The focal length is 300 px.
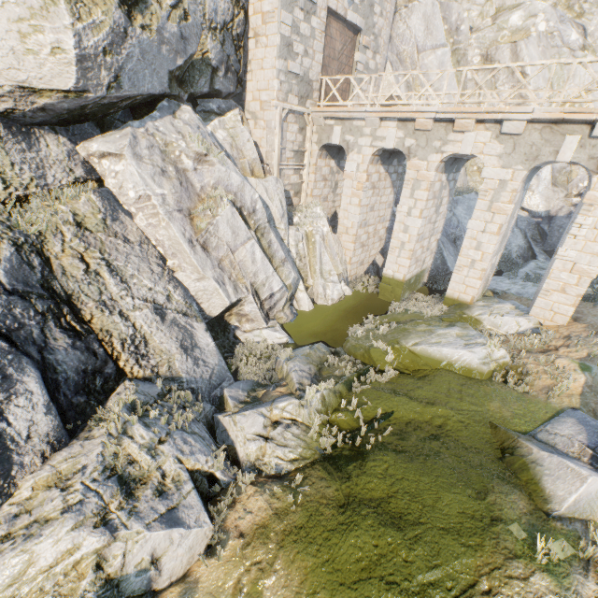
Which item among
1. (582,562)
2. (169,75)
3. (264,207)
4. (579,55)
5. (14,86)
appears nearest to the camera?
(582,562)

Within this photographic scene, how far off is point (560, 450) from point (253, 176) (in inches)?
533

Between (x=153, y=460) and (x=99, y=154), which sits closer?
(x=153, y=460)

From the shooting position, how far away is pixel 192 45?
10.1 meters

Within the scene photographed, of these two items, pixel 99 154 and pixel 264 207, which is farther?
pixel 264 207

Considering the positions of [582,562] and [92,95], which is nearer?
[582,562]

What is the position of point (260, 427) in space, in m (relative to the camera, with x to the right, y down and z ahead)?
(-0.94, 3.12, 7.25)

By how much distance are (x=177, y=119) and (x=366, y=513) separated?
40.7ft

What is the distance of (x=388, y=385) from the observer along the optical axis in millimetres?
8617

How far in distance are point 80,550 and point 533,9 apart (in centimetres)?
3559

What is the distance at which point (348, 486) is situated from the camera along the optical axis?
19.7 ft

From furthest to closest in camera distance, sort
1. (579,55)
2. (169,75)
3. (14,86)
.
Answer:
(579,55) > (169,75) > (14,86)

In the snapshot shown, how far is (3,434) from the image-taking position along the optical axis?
504 cm

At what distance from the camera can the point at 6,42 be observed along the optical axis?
6.63 m

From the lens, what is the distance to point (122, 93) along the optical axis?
8.25 meters

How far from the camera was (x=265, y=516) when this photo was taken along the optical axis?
5793 mm

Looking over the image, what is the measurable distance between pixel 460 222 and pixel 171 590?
2283 centimetres

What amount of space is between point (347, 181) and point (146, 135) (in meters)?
8.92

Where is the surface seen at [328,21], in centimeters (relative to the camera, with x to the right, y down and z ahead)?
(137, -1285, 1387)

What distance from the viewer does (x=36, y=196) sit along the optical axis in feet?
24.0

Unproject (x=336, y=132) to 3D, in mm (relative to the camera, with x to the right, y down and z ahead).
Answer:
(1789, -7883, 14133)

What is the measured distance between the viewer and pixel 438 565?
184 inches

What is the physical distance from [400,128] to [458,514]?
13.0 m
